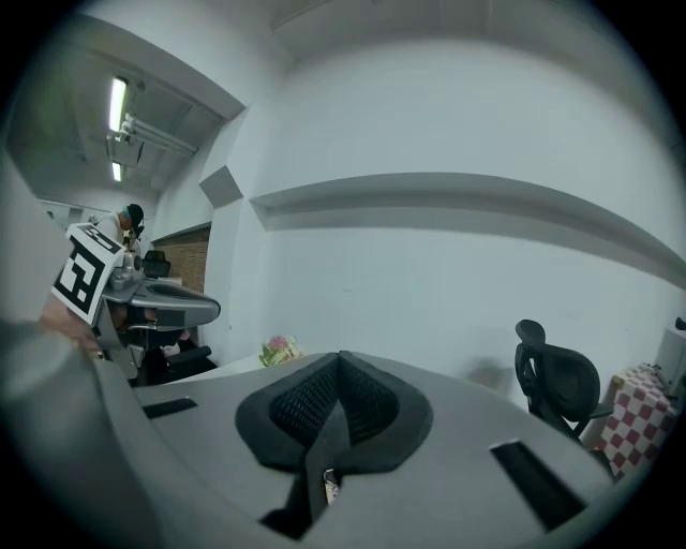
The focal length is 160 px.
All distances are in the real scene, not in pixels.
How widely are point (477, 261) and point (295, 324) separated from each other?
861 millimetres

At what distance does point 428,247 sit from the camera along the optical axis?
0.578 m

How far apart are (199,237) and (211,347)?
1.139m

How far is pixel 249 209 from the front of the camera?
78.6 cm

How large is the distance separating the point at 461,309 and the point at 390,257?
13.32 inches

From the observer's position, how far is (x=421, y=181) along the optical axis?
501mm

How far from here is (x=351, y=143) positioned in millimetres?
556

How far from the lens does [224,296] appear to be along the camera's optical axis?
760 mm

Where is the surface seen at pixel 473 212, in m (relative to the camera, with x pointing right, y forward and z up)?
(0.505, 0.510, 0.231)

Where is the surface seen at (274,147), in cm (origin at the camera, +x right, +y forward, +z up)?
(-37.6, 72.3, 68.7)

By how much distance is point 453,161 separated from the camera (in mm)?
413

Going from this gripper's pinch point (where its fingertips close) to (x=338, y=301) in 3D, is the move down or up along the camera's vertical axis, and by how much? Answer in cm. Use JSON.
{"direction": "down", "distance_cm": 7.9}

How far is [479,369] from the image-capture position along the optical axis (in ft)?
1.533

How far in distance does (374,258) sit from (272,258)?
1.869 feet

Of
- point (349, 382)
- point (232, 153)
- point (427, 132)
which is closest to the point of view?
point (349, 382)

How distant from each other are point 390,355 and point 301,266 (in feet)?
1.893

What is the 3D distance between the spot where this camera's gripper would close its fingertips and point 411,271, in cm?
56.5

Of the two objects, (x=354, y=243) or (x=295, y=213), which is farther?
(x=295, y=213)

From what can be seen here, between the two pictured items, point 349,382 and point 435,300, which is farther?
point 435,300

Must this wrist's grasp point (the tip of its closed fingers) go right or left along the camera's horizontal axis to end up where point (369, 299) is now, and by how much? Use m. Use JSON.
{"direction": "right", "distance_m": 0.114}

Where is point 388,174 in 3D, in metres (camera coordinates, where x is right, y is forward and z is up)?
(0.156, 0.500, 0.339)

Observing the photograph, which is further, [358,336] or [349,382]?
[358,336]

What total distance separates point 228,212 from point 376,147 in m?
0.851

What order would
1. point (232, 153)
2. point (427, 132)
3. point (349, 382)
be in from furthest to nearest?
point (232, 153) → point (427, 132) → point (349, 382)

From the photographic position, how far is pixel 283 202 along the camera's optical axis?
800 millimetres

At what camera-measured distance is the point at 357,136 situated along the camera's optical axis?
0.548 m

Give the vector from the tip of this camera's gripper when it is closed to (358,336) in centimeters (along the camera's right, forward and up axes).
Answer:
(7.2, 56.0, -22.2)
